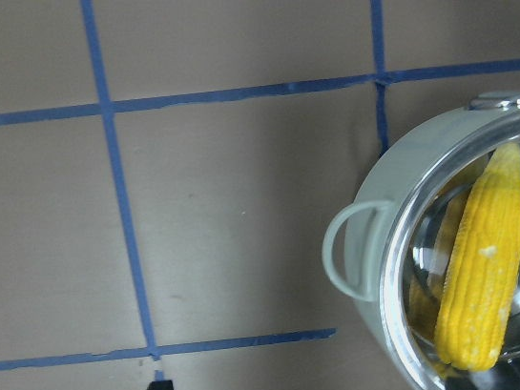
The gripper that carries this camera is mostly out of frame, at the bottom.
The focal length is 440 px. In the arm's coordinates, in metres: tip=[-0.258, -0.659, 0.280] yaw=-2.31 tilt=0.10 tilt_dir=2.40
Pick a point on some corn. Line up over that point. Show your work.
Corn: pixel (486, 255)
Where the gripper would land: (284, 230)
Error right in the image ~ 0.143 m
Error up in the image ~ 0.005 m (measured parallel to the ground, though from here the point appears below the landing spot)
Image right, in the arm's axes = (cos(yaw), sin(yaw)) = (cos(-2.31), sin(-2.31)) = (-0.674, -0.739)
Image up, in the arm's axes = (-sin(yaw), cos(yaw)) = (0.739, -0.674)
Move = error right * image right + error up * image up = 0.143 * (-0.674, -0.739) + 0.005 * (0.739, -0.674) = (-0.093, -0.109) m
Target = tip + move = (-0.258, -0.659) + (-0.093, -0.109) = (-0.351, -0.768) m
Distance to move = sqrt((-0.093)**2 + (-0.109)**2) = 0.143 m
Lined up before moving (within 0.02 m)? 0.143 >= 0.02, so no
